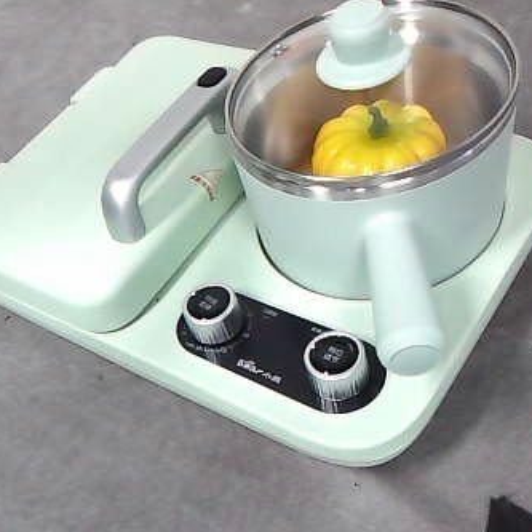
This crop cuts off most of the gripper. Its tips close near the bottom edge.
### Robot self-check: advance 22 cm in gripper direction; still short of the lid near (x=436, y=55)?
Yep

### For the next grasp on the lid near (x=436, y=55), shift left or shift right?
Right

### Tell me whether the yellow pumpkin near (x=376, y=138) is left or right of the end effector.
Right

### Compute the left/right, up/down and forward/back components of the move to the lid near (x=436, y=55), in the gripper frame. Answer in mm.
113 mm right / 81 mm up / 336 mm forward

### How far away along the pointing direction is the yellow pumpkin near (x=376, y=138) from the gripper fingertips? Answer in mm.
338 mm

